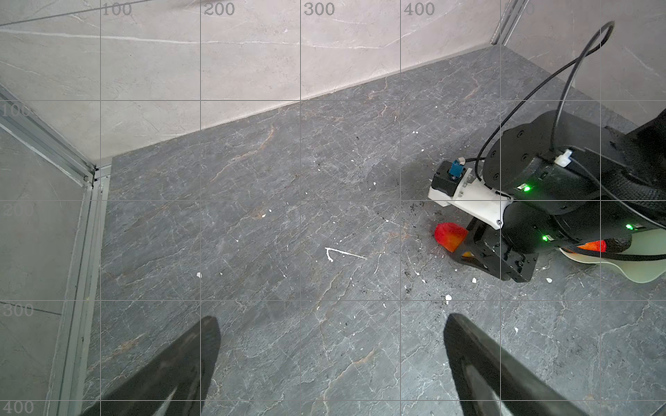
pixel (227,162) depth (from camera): 49.2 centimeters
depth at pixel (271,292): 35.2 centimeters
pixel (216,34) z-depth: 45.6 centimeters
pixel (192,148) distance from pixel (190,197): 12.8 centimeters
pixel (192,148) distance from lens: 51.7 centimeters
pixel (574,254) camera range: 36.1 centimeters
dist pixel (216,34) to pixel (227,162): 23.1 centimeters
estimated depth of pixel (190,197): 44.6 centimeters
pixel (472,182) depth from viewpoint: 29.4 centimeters
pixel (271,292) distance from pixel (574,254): 47.1 centimeters
